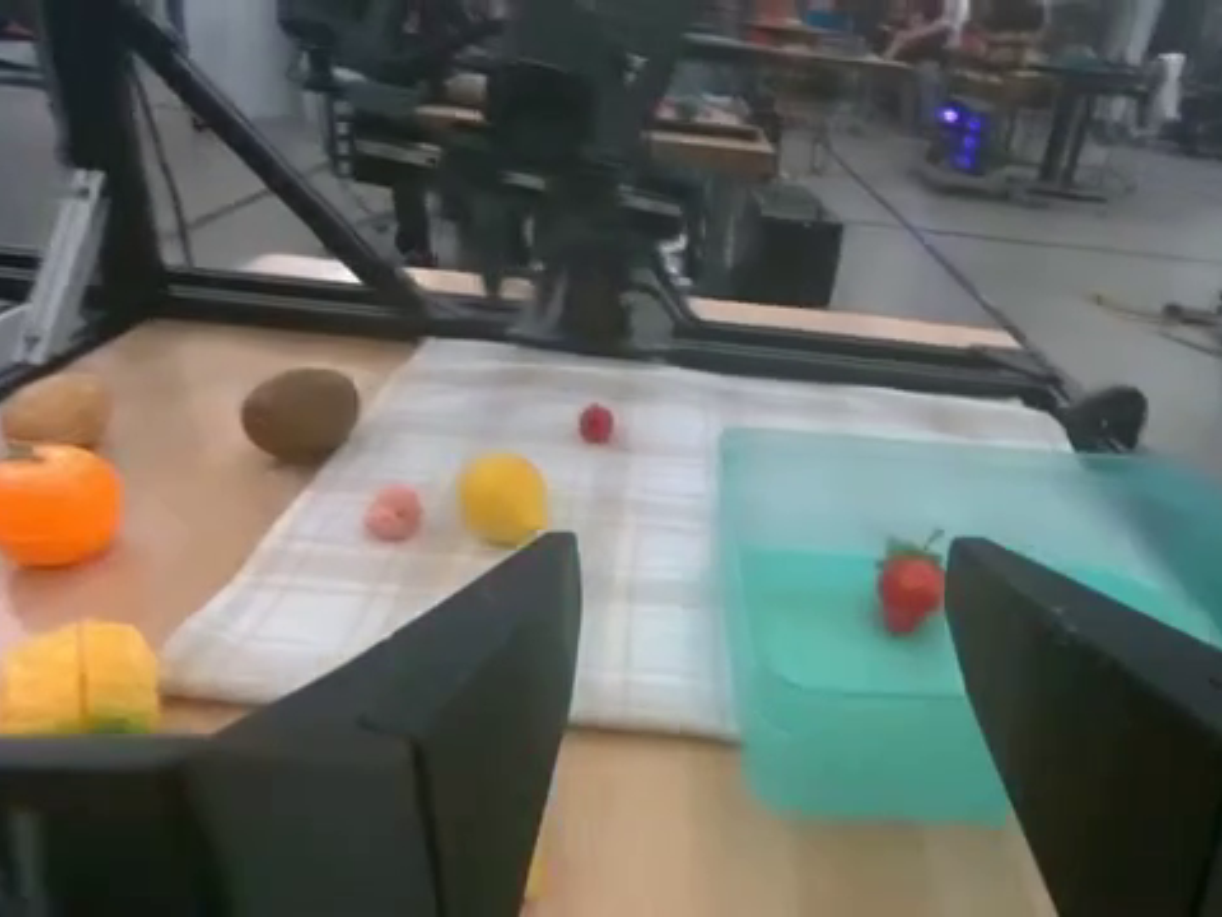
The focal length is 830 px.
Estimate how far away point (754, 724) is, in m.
0.29
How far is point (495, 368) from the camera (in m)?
0.60
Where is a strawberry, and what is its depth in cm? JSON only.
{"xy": [910, 569], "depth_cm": 38.7}
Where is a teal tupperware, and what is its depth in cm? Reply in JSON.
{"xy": [864, 747], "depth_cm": 27.2}
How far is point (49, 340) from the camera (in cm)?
55.7
